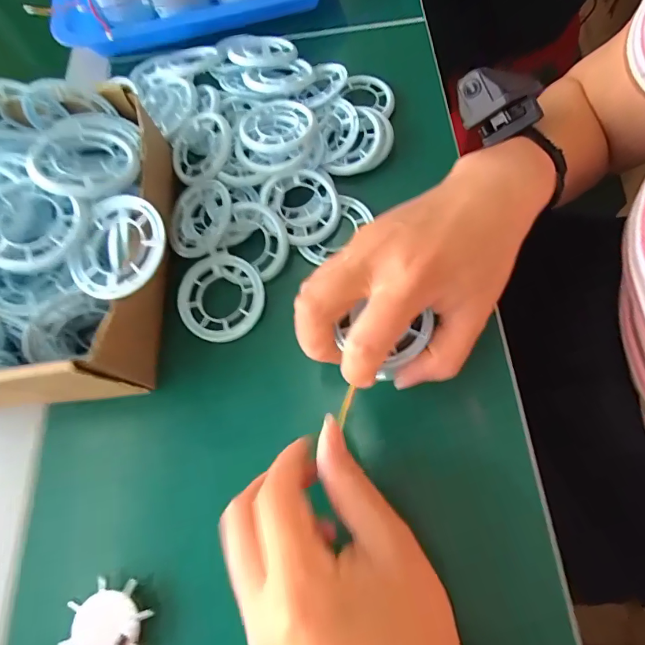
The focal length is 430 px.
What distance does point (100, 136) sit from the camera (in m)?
0.27

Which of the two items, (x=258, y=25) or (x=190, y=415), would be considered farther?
(x=258, y=25)

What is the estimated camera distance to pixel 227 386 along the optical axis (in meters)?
0.29

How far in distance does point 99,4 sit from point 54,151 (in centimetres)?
22.3

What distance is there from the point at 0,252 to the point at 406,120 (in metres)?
0.29

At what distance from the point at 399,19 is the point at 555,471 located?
0.42 meters

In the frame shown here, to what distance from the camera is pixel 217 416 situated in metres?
0.28

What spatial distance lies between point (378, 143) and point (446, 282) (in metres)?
0.15

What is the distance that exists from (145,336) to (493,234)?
20.4 cm

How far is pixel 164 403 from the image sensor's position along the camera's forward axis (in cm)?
28.2

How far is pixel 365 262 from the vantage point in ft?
0.70

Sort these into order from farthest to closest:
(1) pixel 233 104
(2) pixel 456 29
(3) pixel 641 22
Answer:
(2) pixel 456 29 > (1) pixel 233 104 > (3) pixel 641 22

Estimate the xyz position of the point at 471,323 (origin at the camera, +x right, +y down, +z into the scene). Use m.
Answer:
(0.080, 0.000, 0.223)

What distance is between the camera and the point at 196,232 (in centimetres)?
31.7

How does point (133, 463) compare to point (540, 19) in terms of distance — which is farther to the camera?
point (540, 19)

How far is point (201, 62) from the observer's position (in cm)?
35.0

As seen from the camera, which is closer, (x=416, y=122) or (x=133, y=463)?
(x=133, y=463)

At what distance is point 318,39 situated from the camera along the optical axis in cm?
37.6

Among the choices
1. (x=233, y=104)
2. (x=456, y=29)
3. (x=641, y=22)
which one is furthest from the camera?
(x=456, y=29)

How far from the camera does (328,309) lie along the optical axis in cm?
21.0

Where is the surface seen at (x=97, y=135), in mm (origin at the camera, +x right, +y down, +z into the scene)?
(-140, -118, 269)

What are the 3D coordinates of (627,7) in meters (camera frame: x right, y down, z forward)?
(0.757, -0.779, 0.945)

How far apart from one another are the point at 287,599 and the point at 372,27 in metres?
0.42
